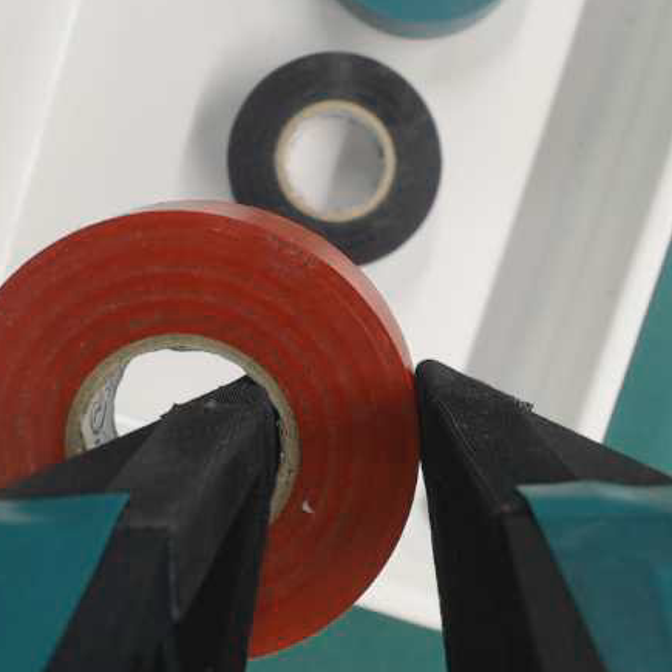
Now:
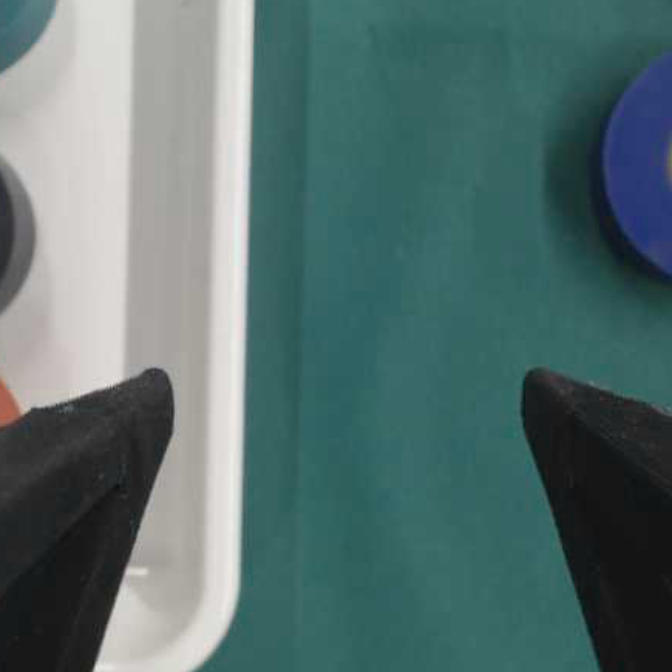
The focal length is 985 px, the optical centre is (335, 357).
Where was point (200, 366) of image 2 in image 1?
[578, 365]
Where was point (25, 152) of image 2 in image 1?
[445, 116]
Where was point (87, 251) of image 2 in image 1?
[474, 221]
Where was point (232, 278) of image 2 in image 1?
[642, 302]
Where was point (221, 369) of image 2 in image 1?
[608, 378]
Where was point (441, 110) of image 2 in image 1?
out of view
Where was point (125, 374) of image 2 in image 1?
[476, 341]
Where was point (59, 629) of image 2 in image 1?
on the gripper
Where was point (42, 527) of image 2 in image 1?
on the gripper
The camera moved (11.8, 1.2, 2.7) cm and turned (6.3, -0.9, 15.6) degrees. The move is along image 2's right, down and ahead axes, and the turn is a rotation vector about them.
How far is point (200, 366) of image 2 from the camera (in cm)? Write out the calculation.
Same point in image 1: (578, 365)
Lens distortion: small
Corrected for the turn = (578, 365) rotated by (-6.3, 0.9, -15.6) degrees = (603, 404)
Parallax in x = 603 − 200 = 403 px
Pixels from centre = 603 − 335 = 268 px
Depth = (focal length × move right − pixels from centre × move ahead) ÷ parallax = (985 × 11.8 − 268 × 2.7) ÷ 403 = (11623 − 723.6) ÷ 403 = 10899.4 ÷ 403 = 27.0 cm
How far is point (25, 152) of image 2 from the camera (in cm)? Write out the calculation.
Same point in image 1: (445, 116)
Lens distortion: small
Corrected for the turn = (445, 116) rotated by (-6.3, 0.9, -15.6) degrees = (405, 205)
Parallax in x = 405 − 25 = 380 px
Pixels from centre = 405 − 335 = 70 px
Depth = (focal length × move right − pixels from centre × move ahead) ÷ parallax = (985 × 11.8 − 70 × 2.7) ÷ 380 = (11623 − 189) ÷ 380 = 11434 ÷ 380 = 30.1 cm
